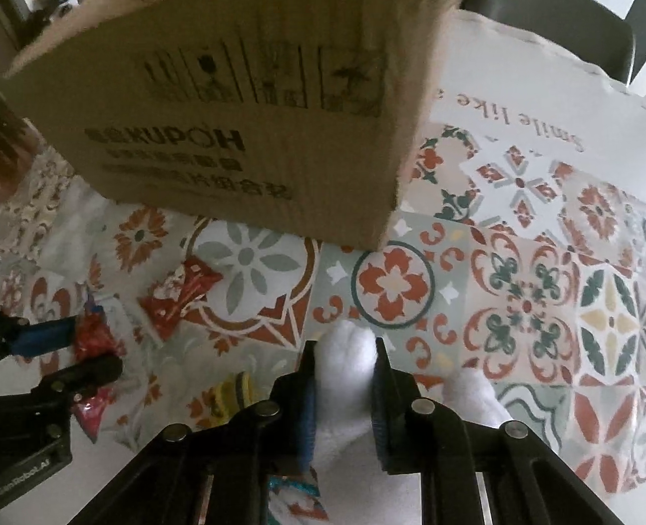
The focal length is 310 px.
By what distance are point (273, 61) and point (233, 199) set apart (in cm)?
9.6

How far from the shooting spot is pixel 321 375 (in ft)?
0.34

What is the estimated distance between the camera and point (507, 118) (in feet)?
0.73

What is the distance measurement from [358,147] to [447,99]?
200mm

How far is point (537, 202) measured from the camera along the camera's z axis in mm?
192

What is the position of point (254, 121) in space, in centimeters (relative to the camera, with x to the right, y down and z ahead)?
(-2.4, -4.8, 9.5)

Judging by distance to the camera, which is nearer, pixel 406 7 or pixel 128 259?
pixel 406 7

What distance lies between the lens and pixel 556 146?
0.693ft

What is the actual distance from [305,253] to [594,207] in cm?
25.0

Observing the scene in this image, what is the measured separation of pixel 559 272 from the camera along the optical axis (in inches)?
6.75

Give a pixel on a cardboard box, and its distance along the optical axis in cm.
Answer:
(248, 124), 9.7 cm

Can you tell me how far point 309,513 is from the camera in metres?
0.13

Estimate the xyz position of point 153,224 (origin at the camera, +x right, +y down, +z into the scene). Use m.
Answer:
(-0.127, -0.028, 0.204)

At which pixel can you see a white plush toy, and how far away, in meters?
(345, 365), 0.101 meters

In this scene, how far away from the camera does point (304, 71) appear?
0.233 ft

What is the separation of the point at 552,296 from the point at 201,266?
0.751 feet

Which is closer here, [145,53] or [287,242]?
[145,53]

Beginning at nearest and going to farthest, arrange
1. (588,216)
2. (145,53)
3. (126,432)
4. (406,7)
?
(406,7) → (145,53) → (126,432) → (588,216)

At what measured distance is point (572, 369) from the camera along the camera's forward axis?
148mm
